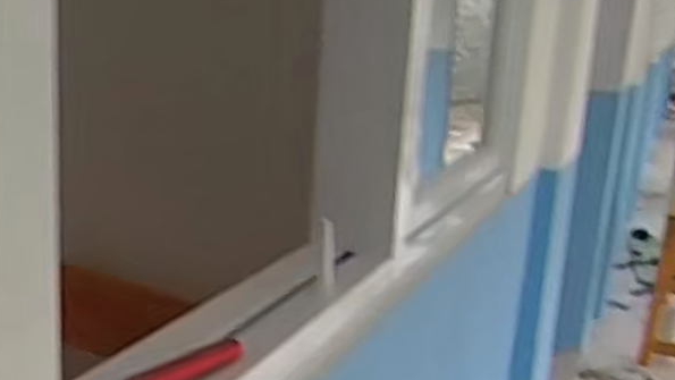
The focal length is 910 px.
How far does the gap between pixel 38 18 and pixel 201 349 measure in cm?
33.1

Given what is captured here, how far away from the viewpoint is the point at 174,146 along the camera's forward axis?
3.232 feet

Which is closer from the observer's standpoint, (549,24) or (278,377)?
(278,377)

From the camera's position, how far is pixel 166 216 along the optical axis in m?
1.002

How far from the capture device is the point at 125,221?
1.003 meters

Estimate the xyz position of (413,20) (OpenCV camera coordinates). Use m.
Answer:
(0.077, -0.170, 0.935)

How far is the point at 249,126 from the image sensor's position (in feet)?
3.217

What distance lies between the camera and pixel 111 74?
95.7 cm

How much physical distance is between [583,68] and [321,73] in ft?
3.300

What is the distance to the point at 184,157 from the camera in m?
0.987

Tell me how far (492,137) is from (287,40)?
0.613 m

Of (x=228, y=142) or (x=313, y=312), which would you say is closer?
(x=313, y=312)

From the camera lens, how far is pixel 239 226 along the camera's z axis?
1.004 metres

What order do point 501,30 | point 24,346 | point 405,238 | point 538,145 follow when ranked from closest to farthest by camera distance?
point 24,346 → point 405,238 → point 501,30 → point 538,145

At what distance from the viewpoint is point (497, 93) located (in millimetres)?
1474

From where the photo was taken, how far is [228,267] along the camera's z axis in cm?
101.4

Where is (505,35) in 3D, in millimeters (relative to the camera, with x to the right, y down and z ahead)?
(264, -242, 1459)

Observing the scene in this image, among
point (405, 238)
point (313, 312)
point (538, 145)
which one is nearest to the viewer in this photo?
point (313, 312)

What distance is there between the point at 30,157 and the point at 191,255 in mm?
605

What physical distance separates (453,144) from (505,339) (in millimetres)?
520

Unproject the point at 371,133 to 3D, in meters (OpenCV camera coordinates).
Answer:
(0.036, -0.059, 0.963)

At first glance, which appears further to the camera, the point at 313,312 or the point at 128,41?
the point at 128,41

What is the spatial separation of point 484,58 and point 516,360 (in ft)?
2.330
